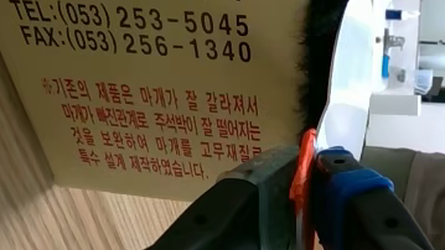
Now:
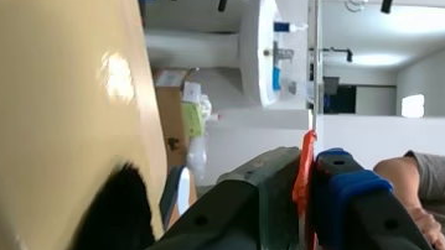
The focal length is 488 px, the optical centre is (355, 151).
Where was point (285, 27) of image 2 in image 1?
[397, 15]
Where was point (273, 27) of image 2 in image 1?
[385, 15]
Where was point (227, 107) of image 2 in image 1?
hidden
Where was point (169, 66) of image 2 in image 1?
hidden
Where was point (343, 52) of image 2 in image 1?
out of view
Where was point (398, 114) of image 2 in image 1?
out of view
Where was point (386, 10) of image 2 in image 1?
out of view
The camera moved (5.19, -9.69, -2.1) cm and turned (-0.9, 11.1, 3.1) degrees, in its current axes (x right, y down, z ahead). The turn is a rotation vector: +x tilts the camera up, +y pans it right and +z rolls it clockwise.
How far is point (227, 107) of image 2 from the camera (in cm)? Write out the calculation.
Same point in image 1: hidden, so can't triangulate
Depth by eye ~ 233.1 cm
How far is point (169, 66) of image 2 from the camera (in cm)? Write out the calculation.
Same point in image 1: hidden, so can't triangulate
Depth by eye ~ 221.8 cm
